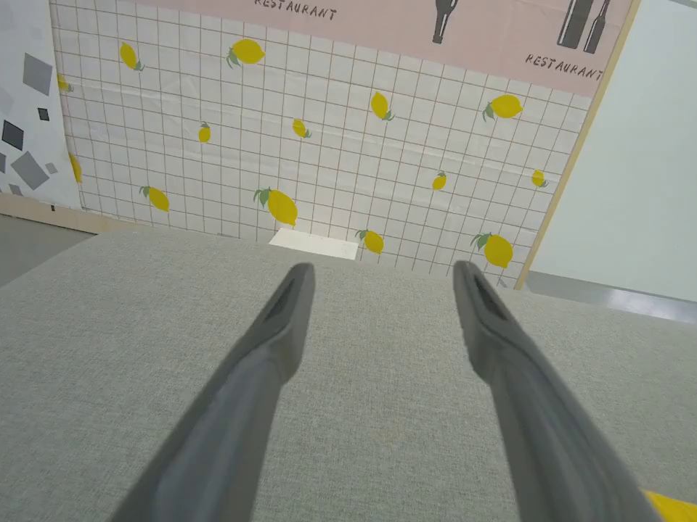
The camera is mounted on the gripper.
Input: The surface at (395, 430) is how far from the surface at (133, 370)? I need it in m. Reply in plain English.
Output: They're about 0.187 m apart.
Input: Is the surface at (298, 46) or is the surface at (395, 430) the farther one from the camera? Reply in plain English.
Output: It's the surface at (298, 46).
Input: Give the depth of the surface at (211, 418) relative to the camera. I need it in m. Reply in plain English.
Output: The surface at (211, 418) sits about 0.064 m away.
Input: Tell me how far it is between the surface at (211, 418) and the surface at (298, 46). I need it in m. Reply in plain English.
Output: That's roughly 0.880 m.
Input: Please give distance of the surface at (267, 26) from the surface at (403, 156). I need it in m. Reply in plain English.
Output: I'd say 0.419 m.
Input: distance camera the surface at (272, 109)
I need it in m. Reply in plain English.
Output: 0.853 m or so.
